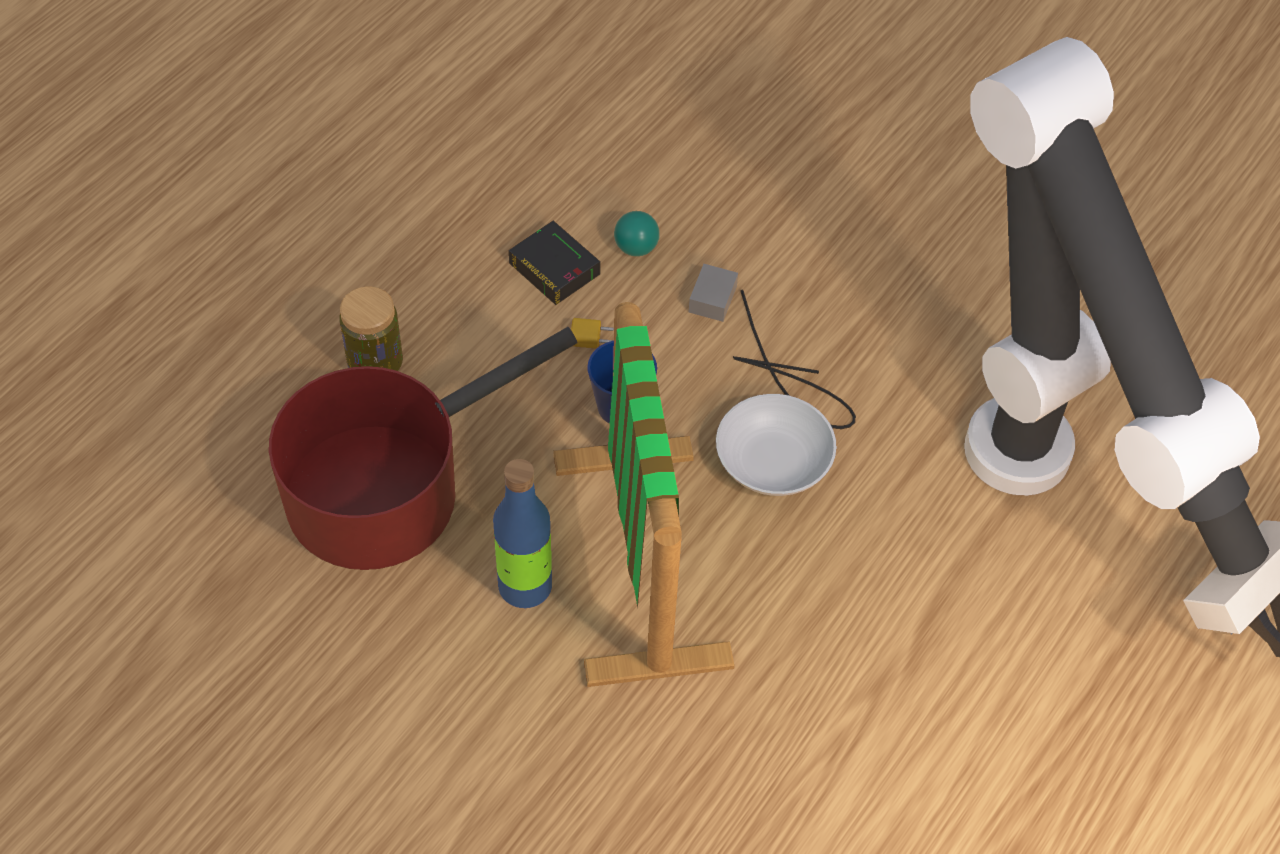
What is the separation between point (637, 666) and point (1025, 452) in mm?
511

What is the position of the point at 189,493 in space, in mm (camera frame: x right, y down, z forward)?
(-514, 76, 2202)

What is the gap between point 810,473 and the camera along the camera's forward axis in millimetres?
2224

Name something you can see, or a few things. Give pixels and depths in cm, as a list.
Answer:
- bottle [522,540]: 201.1 cm
- jar [370,329]: 220.9 cm

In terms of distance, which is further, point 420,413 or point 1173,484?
point 420,413

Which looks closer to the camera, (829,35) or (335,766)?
(335,766)

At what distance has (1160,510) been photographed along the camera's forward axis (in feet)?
7.28

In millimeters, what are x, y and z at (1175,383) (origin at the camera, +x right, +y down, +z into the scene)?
(520, -42, 1872)

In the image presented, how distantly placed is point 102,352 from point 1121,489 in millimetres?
1214

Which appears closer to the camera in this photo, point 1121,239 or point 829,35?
point 1121,239

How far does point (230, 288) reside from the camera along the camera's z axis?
2370 mm

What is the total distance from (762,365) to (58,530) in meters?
0.84

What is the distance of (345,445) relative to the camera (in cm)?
223.9

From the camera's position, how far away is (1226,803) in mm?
2015

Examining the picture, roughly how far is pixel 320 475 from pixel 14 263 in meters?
0.51

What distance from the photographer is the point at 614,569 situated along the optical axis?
2.16m

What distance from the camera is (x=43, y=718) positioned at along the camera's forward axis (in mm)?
2040

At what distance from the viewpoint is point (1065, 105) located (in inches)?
72.90
